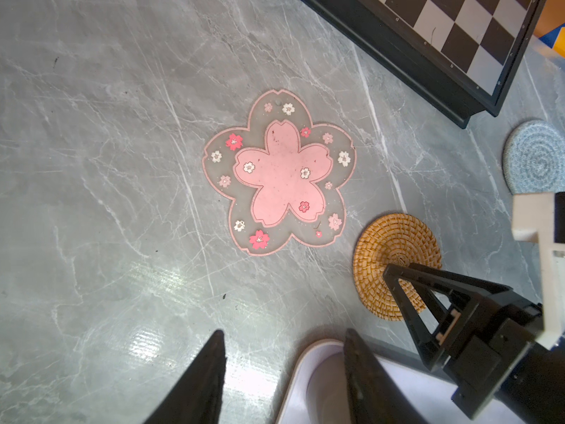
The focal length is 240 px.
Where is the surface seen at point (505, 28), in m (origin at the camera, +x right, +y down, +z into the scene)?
(0.240, -0.185, 0.248)

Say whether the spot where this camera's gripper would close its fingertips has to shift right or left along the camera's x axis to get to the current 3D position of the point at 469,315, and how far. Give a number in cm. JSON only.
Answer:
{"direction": "right", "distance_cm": 12.3}

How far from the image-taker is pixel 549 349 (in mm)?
142

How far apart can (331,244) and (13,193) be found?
0.917 feet

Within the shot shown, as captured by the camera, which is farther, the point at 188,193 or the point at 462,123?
the point at 462,123

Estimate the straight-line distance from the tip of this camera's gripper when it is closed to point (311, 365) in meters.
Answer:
0.17

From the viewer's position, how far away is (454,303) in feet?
0.56

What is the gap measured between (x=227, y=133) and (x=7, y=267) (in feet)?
0.68

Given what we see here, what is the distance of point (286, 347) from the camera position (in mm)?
237

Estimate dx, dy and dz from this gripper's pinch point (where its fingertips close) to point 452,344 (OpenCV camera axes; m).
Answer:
(0.116, 0.036, 0.066)

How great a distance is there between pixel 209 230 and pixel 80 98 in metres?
0.15

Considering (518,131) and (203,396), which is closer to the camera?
(203,396)

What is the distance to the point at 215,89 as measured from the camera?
0.23 m

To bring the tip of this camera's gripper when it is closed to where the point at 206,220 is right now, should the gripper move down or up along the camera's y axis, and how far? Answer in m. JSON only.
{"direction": "up", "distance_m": 0.042}

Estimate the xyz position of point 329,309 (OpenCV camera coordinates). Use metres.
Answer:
(0.049, 0.094, 0.245)

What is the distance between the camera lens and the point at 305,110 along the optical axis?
0.24 m

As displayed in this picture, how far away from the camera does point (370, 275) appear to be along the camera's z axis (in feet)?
0.82

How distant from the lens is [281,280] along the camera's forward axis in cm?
23.7

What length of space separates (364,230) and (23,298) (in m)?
0.31

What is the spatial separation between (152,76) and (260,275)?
0.20 m

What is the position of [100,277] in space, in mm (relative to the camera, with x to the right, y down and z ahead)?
(-157, 53, 209)

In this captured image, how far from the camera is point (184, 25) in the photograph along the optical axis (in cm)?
22.4

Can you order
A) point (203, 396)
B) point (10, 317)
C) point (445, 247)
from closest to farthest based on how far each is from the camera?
point (203, 396), point (10, 317), point (445, 247)

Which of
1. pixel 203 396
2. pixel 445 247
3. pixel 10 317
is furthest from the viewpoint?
pixel 445 247

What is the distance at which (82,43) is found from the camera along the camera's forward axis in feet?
0.68

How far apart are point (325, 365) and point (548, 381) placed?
0.516 ft

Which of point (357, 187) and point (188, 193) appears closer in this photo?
point (188, 193)
